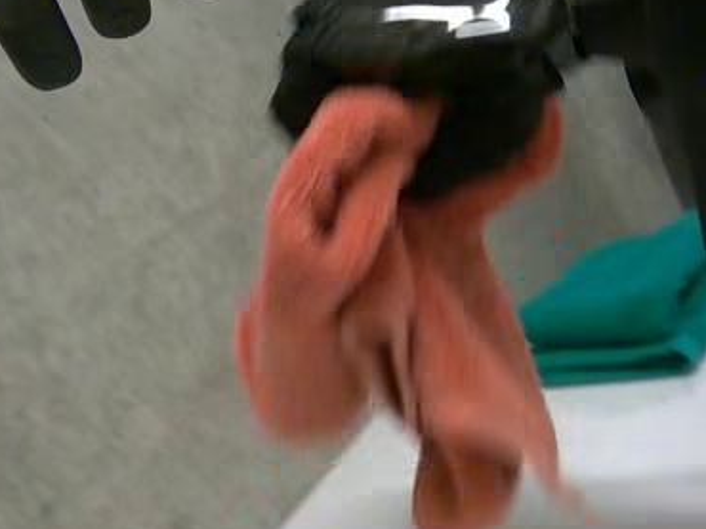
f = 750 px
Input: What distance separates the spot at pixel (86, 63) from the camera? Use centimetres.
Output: Roughly 73.3 centimetres
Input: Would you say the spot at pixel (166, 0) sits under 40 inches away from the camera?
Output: Yes
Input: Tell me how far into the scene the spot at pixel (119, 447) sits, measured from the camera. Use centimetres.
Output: Roughly 65.4 centimetres
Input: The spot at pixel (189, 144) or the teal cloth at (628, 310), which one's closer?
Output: The teal cloth at (628, 310)
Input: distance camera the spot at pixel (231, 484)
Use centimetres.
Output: Roughly 71.7 centimetres
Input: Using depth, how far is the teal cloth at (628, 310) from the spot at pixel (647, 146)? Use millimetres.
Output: Roughly 1099 millimetres
